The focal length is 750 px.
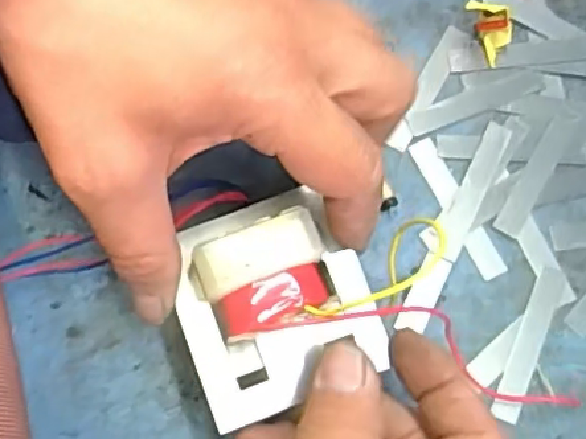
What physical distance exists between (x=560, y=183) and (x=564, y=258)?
0.109ft

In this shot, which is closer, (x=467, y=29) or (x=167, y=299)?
(x=167, y=299)

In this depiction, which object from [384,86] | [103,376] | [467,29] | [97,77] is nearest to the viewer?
[97,77]

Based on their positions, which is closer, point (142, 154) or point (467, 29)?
point (142, 154)

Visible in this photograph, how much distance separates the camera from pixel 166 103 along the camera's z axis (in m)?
0.212

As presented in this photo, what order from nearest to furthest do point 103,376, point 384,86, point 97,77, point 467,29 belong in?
1. point 97,77
2. point 384,86
3. point 103,376
4. point 467,29

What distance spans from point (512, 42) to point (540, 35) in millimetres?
15

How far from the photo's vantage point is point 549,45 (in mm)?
348

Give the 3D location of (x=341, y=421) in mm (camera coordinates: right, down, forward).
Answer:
(15, 61, 230)

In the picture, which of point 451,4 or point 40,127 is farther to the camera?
point 451,4

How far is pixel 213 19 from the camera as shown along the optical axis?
216 mm

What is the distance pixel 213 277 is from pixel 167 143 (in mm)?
51

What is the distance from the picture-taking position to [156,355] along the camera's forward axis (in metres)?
0.300

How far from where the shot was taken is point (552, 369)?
1.019 ft

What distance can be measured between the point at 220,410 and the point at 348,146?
10.1 cm

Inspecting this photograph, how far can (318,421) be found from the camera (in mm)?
232

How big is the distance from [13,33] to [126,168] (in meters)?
0.050

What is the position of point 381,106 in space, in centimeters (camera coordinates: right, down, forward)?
(2.9, -3.8, 25.0)

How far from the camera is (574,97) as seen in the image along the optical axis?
343mm

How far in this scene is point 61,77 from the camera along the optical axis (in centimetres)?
20.9

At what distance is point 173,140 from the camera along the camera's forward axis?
0.225 m

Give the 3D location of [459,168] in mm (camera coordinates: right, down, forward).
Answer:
(72, -22, 330)

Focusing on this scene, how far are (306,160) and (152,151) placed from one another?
0.153 feet
